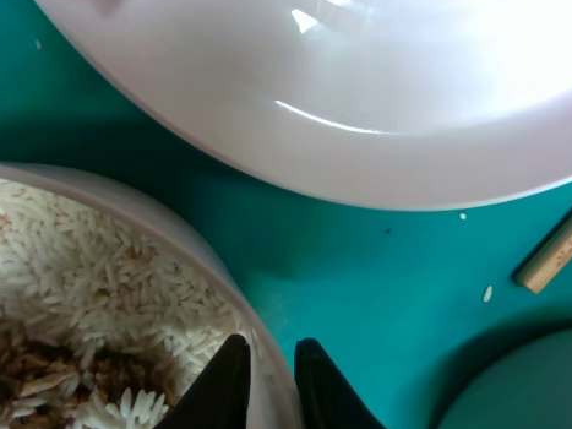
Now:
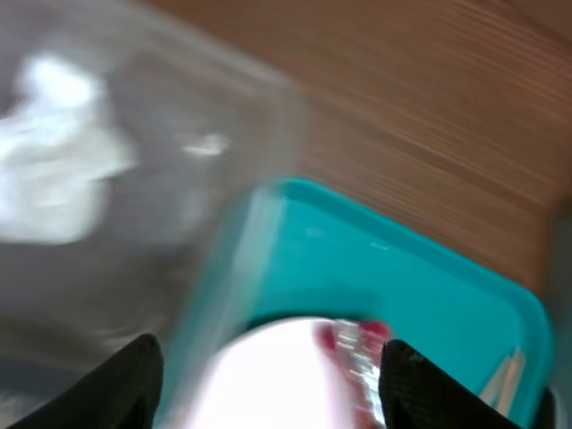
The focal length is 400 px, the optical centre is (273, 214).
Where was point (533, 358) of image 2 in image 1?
out of view
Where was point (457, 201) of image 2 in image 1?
out of view
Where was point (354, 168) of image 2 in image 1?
out of view
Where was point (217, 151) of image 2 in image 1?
out of view
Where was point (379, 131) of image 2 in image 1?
out of view
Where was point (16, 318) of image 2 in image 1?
out of view
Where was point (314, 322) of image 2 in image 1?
out of view
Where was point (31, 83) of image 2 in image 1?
out of view
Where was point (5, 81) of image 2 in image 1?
out of view
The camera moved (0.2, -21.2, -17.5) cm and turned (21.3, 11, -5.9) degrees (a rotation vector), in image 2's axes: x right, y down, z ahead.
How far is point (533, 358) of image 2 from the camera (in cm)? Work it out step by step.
Match in image 1: out of view, so can't triangulate
Depth by eye: about 34.1 cm
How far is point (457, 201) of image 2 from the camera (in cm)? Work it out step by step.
Match in image 1: out of view, so can't triangulate
Depth by eye: about 34.1 cm
